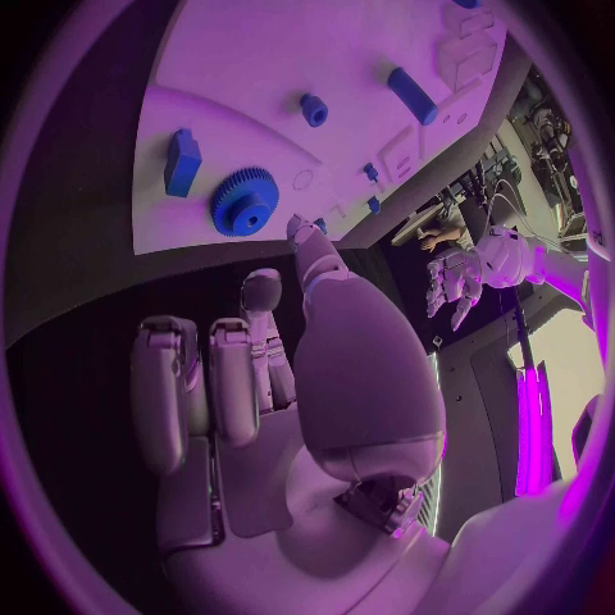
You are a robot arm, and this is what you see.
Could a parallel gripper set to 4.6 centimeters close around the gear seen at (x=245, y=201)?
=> No
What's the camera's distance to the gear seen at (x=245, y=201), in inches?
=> About 4.7 inches from the camera.
